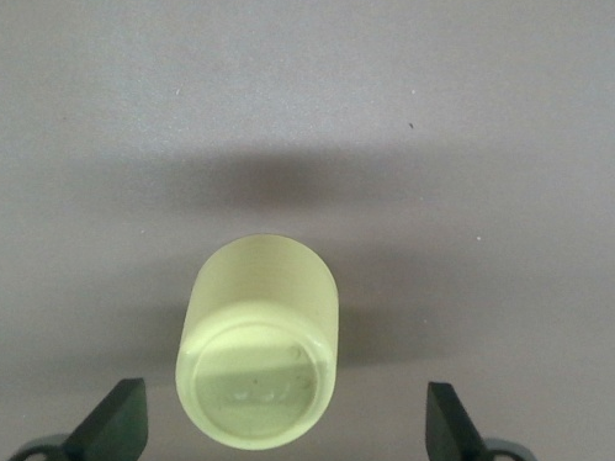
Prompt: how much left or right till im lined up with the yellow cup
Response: 0.010 meters left

